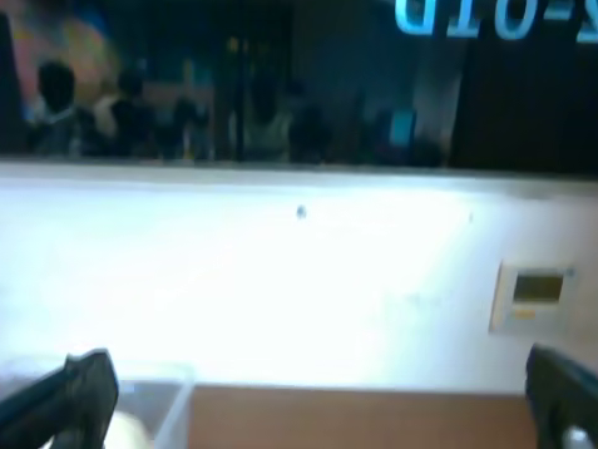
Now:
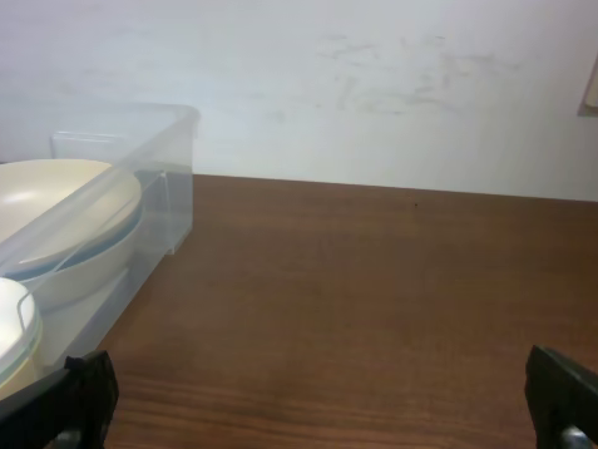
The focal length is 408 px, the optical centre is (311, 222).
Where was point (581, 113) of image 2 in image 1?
[490, 332]
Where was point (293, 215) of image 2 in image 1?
[268, 429]
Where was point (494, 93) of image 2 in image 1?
[423, 319]
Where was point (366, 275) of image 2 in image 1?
out of view
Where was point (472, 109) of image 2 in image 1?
[407, 330]
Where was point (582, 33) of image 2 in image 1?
[480, 280]
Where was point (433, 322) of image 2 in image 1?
out of view
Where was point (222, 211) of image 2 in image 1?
[209, 428]
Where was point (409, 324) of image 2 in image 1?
out of view
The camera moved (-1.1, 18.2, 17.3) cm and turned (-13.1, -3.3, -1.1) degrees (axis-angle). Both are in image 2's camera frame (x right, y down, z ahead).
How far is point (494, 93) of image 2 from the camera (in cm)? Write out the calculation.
Same point in image 1: (423, 319)
Lens distortion: small
With the camera's turn undone = (423, 319) rotated by (13.1, 3.3, 1.1) degrees = (444, 227)
Disparity in y = 227 - 93 = 134 px
Pixels from centre = 227 - 222 = 5 px
Depth = (focal length · move down - pixels from centre · move ahead) / disparity = (408 · 18.2 - 5 · 17.3) / 134 = (7425.6 - 86.5) / 134 = 7339.1 / 134 = 54.8 cm
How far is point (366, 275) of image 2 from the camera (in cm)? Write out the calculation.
Same point in image 1: out of view, so can't triangulate
Depth by eye ≈ 41.8 cm
